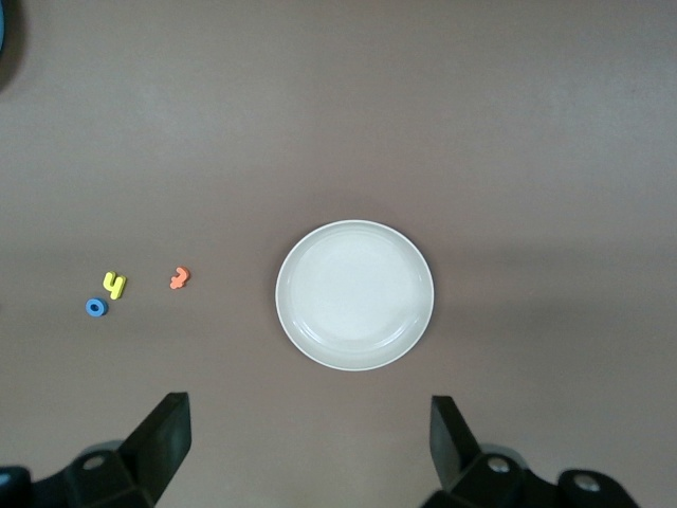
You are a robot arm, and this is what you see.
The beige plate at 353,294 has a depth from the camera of 53 centimetres.
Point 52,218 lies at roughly 53 centimetres from the camera.
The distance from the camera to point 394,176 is 51 centimetres.
